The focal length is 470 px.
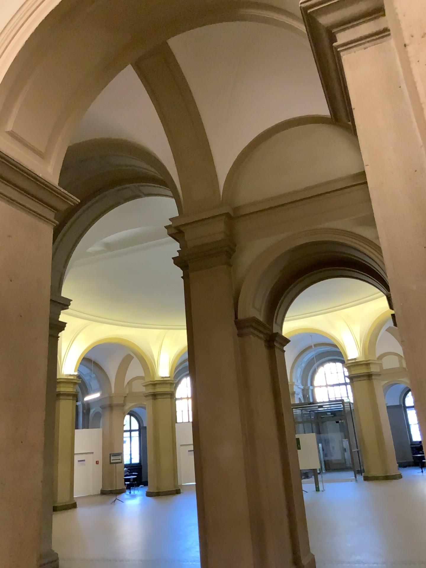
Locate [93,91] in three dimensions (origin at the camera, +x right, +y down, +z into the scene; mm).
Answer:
(-736, -1158, 2926)

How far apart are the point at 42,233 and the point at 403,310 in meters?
2.00

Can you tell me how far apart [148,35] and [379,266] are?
84.0 inches

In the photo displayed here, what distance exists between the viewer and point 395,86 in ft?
5.11

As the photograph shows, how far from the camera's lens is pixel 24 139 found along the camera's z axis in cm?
262

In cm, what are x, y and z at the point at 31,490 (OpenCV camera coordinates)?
(-85, 100, 222)

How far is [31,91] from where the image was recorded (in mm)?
2607

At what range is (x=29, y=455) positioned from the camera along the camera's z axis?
2.24 m

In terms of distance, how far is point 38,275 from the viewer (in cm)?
254

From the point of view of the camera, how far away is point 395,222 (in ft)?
4.71

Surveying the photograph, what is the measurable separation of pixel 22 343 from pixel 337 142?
1.77m

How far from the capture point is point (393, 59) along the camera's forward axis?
155cm

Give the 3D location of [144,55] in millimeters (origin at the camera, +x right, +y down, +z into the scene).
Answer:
(-413, -1354, 2877)

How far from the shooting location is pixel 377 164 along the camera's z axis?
152 centimetres

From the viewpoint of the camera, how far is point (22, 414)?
88.7 inches

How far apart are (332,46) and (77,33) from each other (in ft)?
5.13

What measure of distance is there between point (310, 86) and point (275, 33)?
1.20 ft
